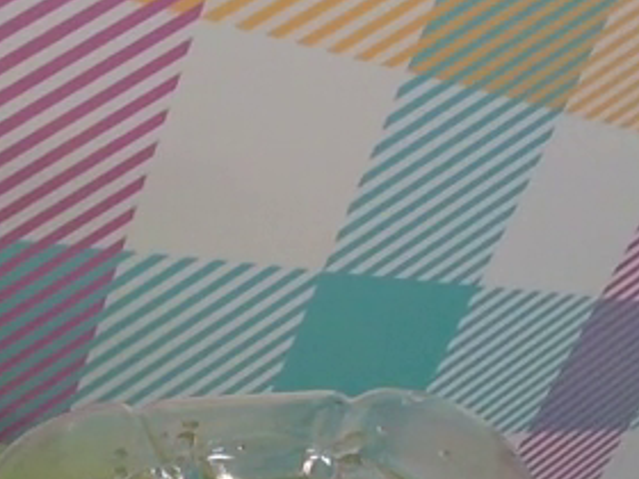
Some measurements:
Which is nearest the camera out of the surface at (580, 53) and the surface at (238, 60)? the surface at (238, 60)
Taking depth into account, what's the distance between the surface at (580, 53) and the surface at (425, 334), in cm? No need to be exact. 14 cm
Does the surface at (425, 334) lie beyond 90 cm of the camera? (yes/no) no
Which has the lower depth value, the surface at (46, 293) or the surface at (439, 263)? the surface at (46, 293)
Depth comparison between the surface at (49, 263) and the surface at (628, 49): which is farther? the surface at (628, 49)
